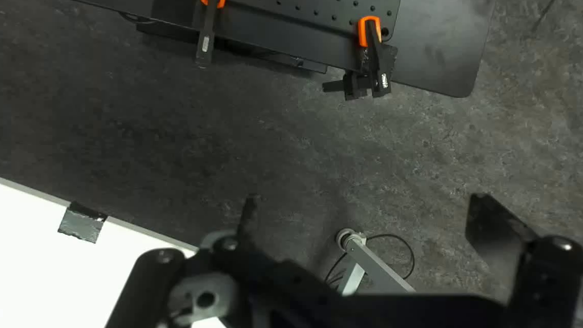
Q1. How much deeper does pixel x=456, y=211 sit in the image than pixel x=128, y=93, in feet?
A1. 0.8 ft.

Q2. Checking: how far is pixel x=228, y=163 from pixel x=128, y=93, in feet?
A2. 1.3 ft.

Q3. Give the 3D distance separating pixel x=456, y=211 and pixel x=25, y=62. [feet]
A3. 5.3 ft.

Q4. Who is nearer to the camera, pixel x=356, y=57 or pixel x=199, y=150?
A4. Pixel x=356, y=57.

